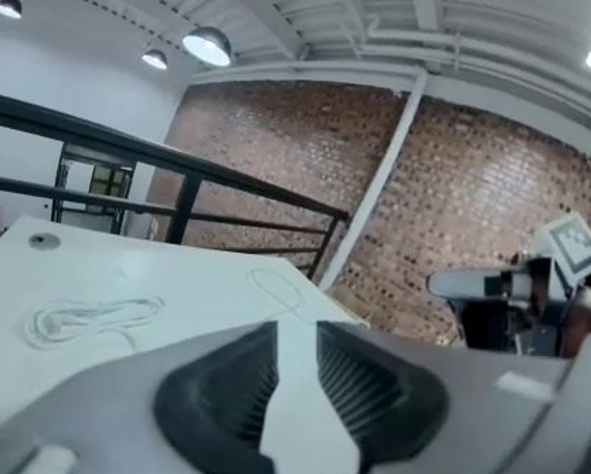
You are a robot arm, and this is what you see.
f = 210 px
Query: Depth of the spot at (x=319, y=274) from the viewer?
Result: 2110 mm or so.
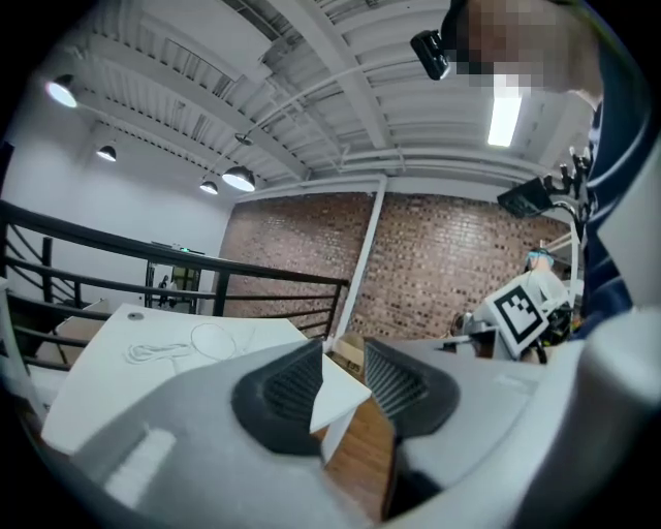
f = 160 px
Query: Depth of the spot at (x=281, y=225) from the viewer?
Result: 3104 mm or so.
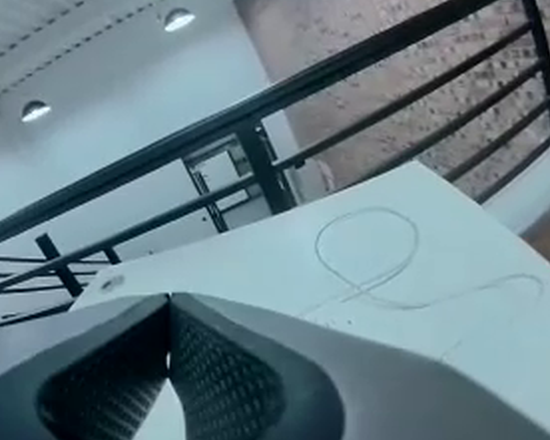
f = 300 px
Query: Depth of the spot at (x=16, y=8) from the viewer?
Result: 1954 mm or so.
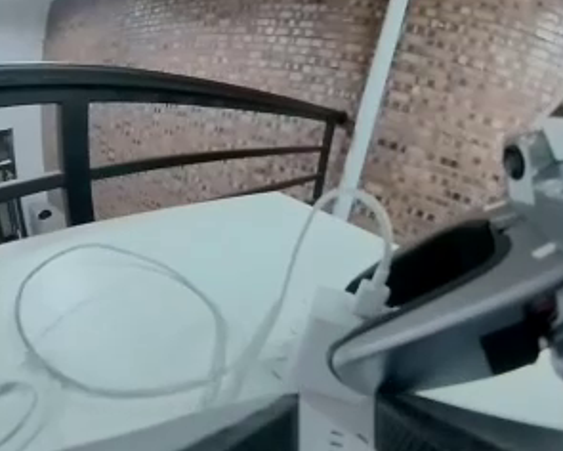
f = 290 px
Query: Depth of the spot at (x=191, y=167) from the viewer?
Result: 2504 mm or so.
